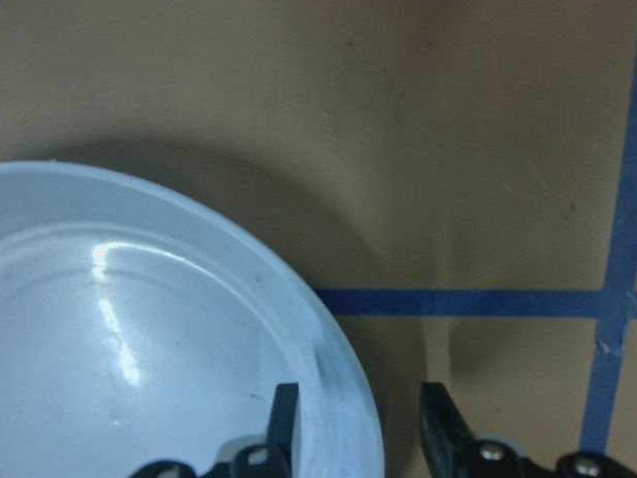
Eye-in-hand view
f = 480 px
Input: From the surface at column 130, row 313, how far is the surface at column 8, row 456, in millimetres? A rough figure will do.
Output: 87 millimetres.
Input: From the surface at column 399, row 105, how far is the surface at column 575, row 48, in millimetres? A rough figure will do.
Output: 52 millimetres.
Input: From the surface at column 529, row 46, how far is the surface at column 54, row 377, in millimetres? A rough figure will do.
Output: 197 millimetres.
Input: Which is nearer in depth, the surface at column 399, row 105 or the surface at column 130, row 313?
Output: The surface at column 399, row 105.
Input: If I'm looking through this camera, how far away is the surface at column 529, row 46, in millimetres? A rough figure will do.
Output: 138 millimetres.
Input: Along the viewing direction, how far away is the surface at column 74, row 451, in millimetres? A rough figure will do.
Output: 188 millimetres.
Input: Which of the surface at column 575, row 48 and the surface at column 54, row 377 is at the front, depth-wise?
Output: The surface at column 575, row 48.
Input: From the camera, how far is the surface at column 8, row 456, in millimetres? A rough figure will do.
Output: 190 millimetres.
